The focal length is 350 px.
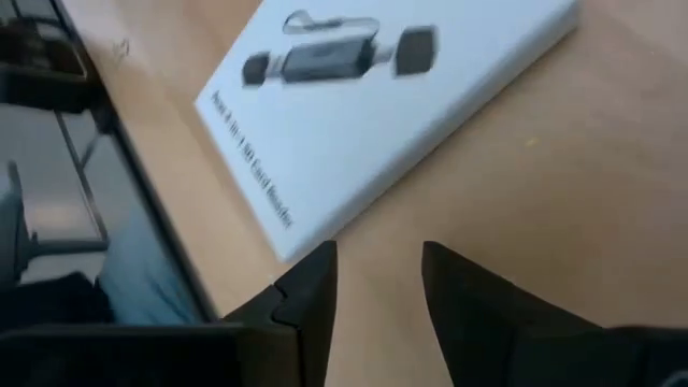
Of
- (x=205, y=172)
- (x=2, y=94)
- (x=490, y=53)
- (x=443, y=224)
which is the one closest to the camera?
(x=490, y=53)

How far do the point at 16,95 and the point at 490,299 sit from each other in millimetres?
264

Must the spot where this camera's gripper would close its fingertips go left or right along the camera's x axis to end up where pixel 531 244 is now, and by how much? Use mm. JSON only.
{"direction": "right", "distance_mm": 42}

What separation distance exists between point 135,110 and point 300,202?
0.149 metres

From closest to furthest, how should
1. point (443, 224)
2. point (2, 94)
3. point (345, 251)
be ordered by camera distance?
point (443, 224)
point (345, 251)
point (2, 94)

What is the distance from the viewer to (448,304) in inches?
3.31

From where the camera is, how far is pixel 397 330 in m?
0.120

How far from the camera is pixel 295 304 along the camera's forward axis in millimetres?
65

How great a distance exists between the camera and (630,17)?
0.276ft

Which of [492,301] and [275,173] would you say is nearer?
[492,301]

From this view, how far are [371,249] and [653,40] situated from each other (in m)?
0.095

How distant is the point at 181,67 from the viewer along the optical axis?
7.14 inches

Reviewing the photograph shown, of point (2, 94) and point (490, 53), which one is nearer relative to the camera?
point (490, 53)

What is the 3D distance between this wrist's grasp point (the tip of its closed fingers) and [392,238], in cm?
1.3

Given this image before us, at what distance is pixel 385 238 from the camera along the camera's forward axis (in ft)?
0.399

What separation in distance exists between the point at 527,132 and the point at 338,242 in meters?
0.073

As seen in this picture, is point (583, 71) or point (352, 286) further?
point (352, 286)

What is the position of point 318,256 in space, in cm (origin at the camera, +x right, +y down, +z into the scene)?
(-0.7, 1.6, 9.1)

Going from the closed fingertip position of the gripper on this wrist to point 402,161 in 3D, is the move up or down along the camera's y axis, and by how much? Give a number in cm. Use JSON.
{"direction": "up", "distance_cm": 2.9}

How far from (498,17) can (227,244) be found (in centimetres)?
14.1

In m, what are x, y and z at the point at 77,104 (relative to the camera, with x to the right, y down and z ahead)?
(-0.171, -0.058, 0.221)

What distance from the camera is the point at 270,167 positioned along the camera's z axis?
0.420 ft

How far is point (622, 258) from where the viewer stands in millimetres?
86

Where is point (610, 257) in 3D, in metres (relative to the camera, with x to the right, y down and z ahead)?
(0.067, 0.016, 0.088)

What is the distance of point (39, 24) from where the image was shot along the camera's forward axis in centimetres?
25.0

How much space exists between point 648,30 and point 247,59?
0.121 m

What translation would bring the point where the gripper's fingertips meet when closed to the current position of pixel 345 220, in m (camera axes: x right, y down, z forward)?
(-0.010, -0.010, 0.012)
